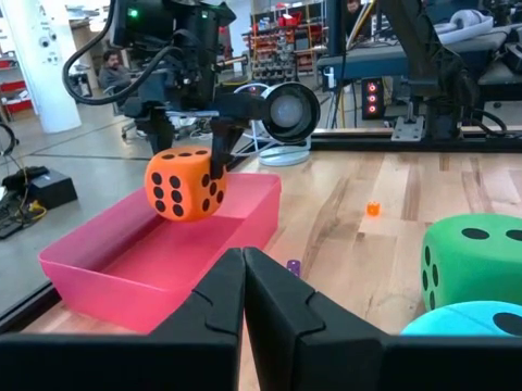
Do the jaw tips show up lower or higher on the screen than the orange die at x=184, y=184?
lower

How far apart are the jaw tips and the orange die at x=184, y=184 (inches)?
12.0

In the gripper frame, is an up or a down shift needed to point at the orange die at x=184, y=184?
down

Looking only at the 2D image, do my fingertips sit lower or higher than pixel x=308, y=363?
higher

